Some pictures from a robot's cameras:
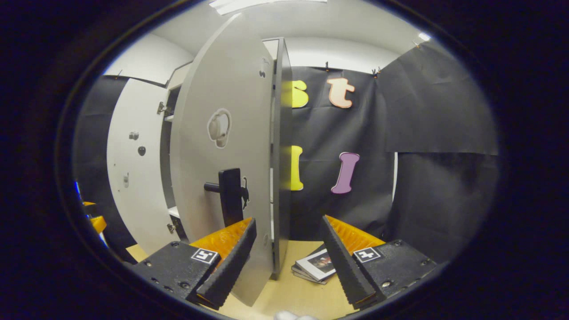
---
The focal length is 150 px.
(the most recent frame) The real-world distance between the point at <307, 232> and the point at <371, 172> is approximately sixty-three centimetres.
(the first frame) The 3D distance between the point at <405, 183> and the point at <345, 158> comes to forty-two centimetres.
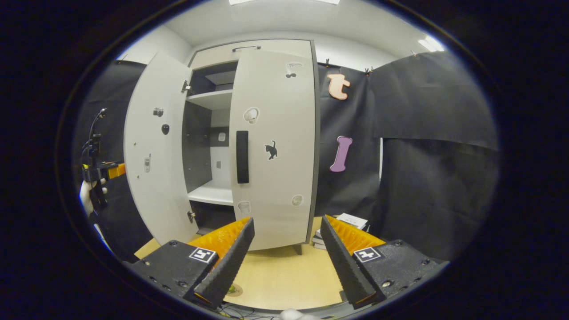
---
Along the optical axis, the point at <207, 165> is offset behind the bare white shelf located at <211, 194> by fourteen centimetres.
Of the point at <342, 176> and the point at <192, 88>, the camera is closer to the point at <192, 88>.
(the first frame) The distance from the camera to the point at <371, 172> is eighty centimetres.
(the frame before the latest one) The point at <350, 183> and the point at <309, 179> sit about twenty-seven centimetres from each other.
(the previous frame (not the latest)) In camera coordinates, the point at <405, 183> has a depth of sixty centimetres.
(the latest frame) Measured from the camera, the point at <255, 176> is thirty-nine centimetres away.
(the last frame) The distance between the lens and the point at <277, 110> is thirty-seven centimetres.
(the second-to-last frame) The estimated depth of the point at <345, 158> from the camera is eighty-two centimetres.
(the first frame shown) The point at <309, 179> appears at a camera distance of eighty-four centimetres.
